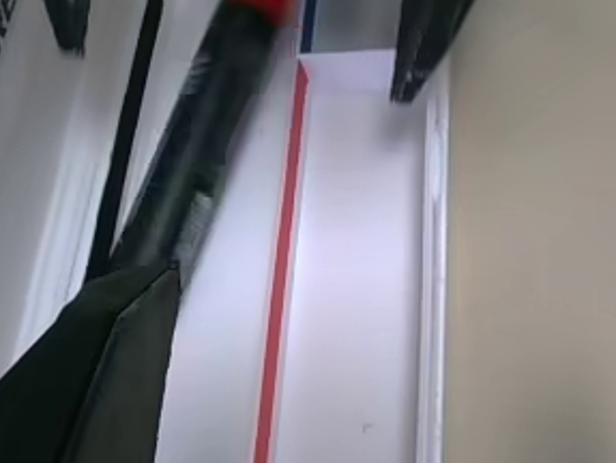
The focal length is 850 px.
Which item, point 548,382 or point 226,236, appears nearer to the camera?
point 548,382

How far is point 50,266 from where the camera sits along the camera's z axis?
203 millimetres

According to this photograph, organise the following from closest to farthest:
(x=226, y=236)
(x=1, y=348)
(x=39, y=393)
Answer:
(x=39, y=393) → (x=1, y=348) → (x=226, y=236)

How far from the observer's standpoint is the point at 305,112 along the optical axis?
0.232 m

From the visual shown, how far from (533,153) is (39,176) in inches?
4.75

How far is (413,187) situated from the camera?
21.4 cm

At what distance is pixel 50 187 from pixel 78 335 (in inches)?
4.57

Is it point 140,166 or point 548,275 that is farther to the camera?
point 140,166

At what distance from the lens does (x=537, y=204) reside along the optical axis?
0.208 metres

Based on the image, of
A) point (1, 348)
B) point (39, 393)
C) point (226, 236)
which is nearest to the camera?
point (39, 393)

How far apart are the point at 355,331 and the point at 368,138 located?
0.055m

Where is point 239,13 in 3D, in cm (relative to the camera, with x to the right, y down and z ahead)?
(-1.8, -5.9, 23.4)

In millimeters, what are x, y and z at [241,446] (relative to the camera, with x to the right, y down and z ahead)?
(-15, 48, 190)

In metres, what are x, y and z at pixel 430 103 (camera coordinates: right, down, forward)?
(0.032, -0.033, 0.222)

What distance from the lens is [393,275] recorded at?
20.3 cm

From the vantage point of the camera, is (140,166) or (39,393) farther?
(140,166)

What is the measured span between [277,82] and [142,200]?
0.053m

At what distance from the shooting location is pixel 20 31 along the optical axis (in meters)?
0.191

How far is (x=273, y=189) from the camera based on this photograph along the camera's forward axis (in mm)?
222

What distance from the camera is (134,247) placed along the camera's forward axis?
20.8cm

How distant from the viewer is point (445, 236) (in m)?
0.205

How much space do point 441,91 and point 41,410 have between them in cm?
16.3

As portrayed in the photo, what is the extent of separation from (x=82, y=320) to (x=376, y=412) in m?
0.101
